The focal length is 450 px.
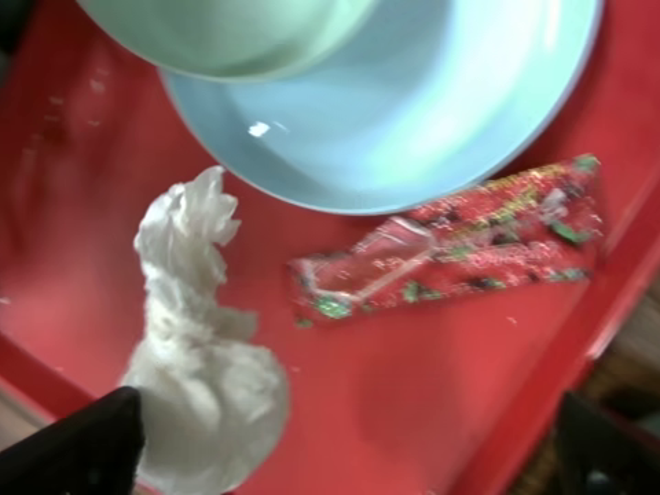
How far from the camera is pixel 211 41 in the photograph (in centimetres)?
20.8

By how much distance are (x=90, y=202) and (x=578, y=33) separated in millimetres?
239

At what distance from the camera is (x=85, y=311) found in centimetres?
23.9

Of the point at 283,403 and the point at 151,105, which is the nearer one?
the point at 283,403

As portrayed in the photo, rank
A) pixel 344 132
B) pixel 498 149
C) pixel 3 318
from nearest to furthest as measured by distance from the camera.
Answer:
1. pixel 498 149
2. pixel 344 132
3. pixel 3 318

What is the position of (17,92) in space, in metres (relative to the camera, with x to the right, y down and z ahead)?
(-0.154, -0.077, 0.225)

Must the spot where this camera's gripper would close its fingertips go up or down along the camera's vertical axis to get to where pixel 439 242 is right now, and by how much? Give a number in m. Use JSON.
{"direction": "up", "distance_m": 0.037}

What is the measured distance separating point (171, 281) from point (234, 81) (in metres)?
0.121

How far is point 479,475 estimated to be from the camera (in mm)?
199

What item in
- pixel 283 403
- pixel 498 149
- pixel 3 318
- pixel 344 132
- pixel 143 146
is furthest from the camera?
pixel 3 318

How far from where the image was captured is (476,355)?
0.203 metres

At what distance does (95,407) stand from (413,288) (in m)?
0.142

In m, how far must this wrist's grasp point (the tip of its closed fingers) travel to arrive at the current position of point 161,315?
0.049

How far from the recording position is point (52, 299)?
242 mm

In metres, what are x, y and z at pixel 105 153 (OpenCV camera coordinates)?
(-0.114, -0.048, 0.231)

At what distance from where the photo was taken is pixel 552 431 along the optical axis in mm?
199

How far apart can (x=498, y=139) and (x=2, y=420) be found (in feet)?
0.986

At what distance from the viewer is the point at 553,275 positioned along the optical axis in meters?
0.189

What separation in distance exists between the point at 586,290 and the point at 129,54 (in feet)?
0.804

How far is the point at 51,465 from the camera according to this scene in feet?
0.223

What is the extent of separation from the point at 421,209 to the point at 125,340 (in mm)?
165

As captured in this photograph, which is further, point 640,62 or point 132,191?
point 132,191

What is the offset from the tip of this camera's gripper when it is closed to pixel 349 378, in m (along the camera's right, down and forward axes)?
(0.006, 0.029, 0.120)

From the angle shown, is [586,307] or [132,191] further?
[132,191]

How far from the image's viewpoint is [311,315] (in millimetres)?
216

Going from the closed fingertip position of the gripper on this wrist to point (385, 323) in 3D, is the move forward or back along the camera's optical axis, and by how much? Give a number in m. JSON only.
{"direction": "forward", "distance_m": 0.115}

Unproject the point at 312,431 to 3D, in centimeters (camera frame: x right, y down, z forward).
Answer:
(-0.8, 9.0, 22.0)
